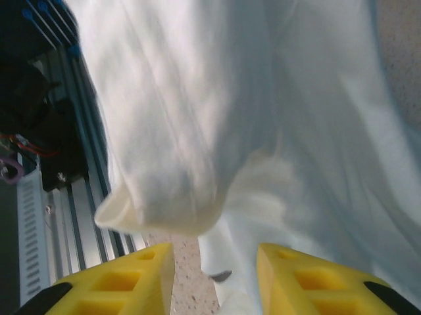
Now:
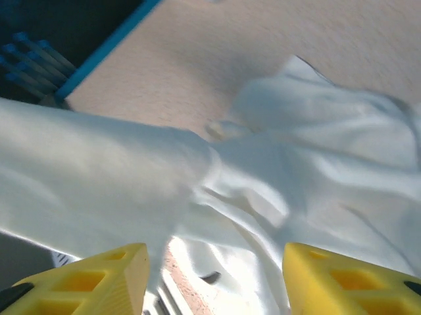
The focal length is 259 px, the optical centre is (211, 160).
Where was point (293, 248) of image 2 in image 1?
on the gripper
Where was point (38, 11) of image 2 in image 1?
out of view
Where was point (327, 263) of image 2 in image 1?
on the gripper
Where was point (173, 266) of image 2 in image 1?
hidden
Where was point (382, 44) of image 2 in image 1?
out of view
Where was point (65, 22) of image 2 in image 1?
out of view
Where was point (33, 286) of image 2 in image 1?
on the gripper
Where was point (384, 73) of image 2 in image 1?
out of view
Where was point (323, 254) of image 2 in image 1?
on the gripper
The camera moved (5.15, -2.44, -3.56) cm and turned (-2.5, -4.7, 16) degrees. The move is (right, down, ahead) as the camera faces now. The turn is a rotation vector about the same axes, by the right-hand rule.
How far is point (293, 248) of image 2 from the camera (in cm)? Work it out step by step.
Match in image 1: it moves with the camera, so can't triangulate
Depth by eye ≈ 8.4 cm
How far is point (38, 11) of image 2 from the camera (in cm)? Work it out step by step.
Match in image 1: out of view, so can't triangulate
Depth by eye ≈ 56.8 cm
